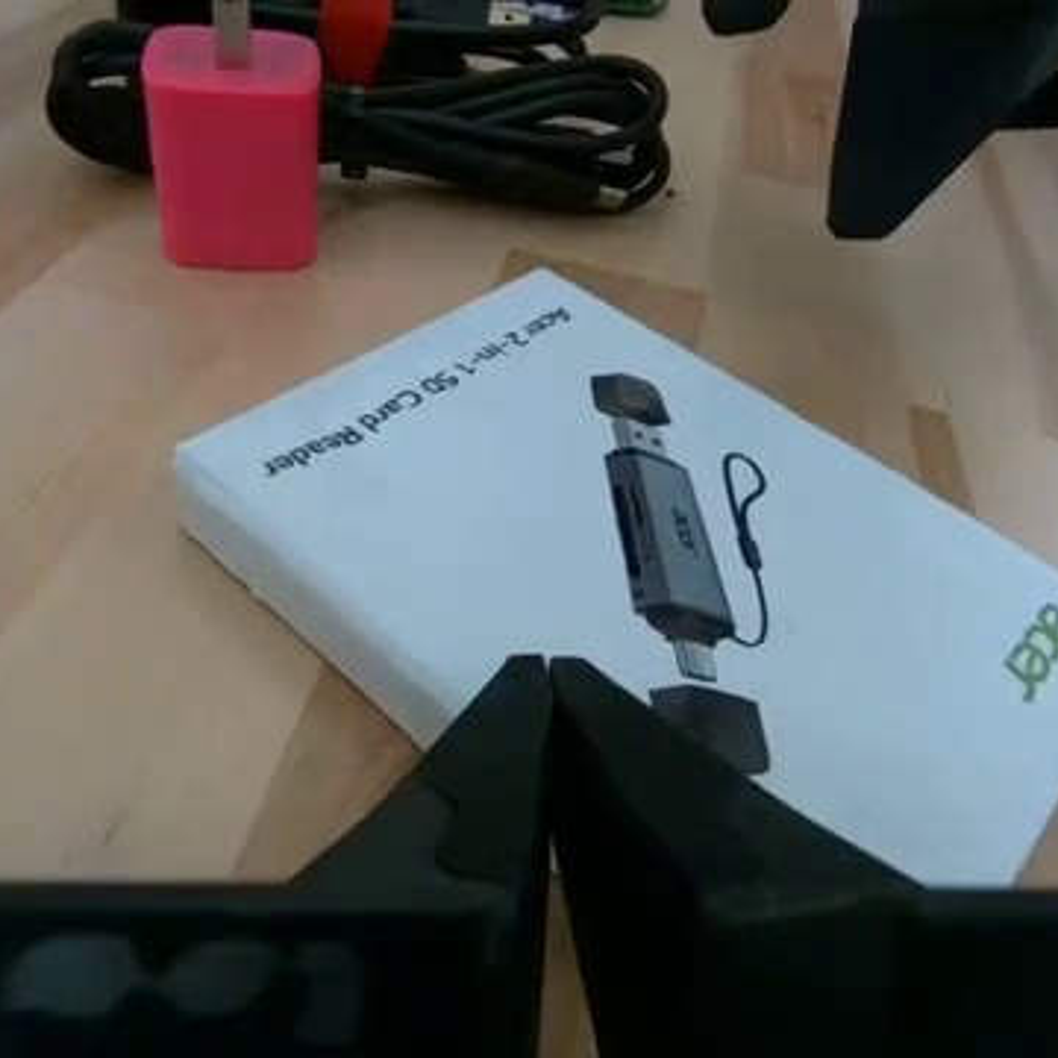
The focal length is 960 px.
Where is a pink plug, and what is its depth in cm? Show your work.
Pixel: (233, 74)
Opposite edges: (151, 135), (315, 135)
Size in pixels = 315 - 151 = 164 px
Actual size: about 3.2 cm
Depth = focal length * actual size / size in pixels = 960 * 3.2 / 164 = 18.7 cm
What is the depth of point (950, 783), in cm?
12.3
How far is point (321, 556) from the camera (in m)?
0.133
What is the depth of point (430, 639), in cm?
12.6
